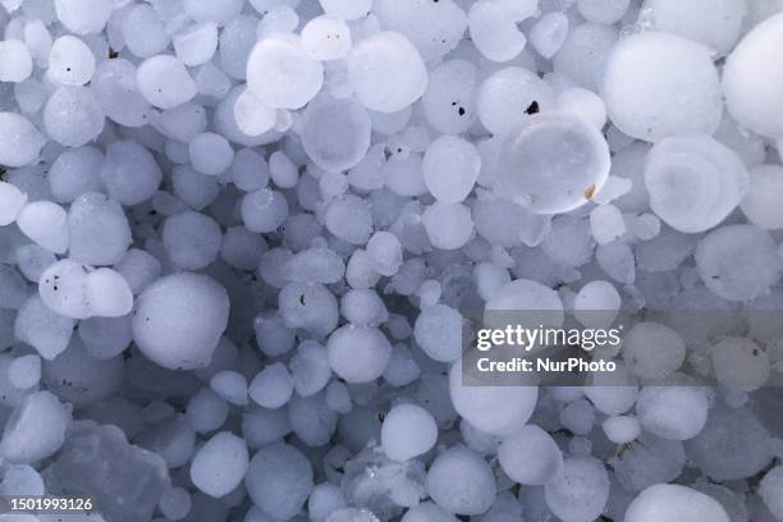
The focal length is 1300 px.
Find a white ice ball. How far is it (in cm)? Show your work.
Pixel: (662, 87)
Opposite edges: (605, 69), (722, 106)
Size in pixels = √((722 − 605)² + (106 − 69)²) = 123 px
Real size ≈ 2.5 cm
Depth = focal length × real size / size in pixels = 1300 × 2.5 / 123 = 26.4 cm
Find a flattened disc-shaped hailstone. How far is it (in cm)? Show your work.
Pixel: (181, 320)
Opposite edges: (151, 360), (211, 279)
Size in pixels = √((211 − 151)² + (360 − 279)²) = 101 px
Real size ≈ 2.3 cm
Depth = focal length × real size / size in pixels = 1300 × 2.3 / 101 = 29.6 cm
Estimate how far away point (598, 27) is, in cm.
28.4
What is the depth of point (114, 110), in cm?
29.4
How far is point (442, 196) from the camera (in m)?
0.286
